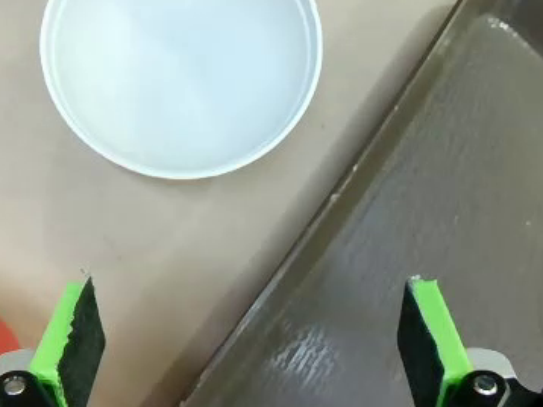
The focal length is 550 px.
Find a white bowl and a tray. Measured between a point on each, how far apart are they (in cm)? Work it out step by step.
White bowl: at (181, 28), depth ≈ 26.2 cm
Tray: at (504, 184), depth ≈ 27.0 cm
Offset in the image plane ≈ 18.6 cm
Depth offset = 27.0 - 26.2 = 0.8 cm
Total distance = √(offset in the image plane² + depth offset²) = √(18.6² + 0.8²) = 18.6 cm
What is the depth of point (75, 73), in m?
0.240
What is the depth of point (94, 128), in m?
0.240
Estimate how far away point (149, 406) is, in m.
0.233
